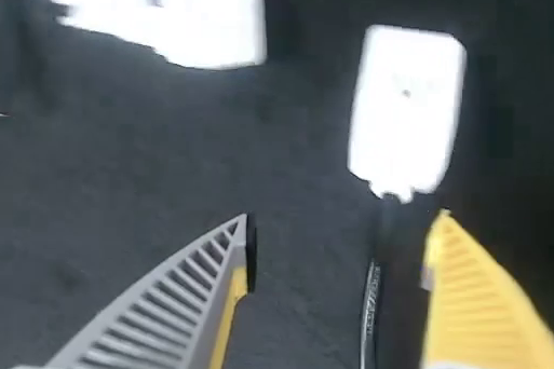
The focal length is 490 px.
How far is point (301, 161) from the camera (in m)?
0.181
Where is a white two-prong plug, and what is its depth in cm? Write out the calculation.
Position in the image: (408, 110)
Edge pixels: (394, 195), (416, 30)
Apparent size = √((416 - 394)² + (195 - 30)²) = 166 px
Real size ≈ 5.7 cm
Distance = focal length × real size / apparent size = 490 × 5.7 / 166 = 16.8 cm
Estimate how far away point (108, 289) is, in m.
0.202
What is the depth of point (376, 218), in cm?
17.9
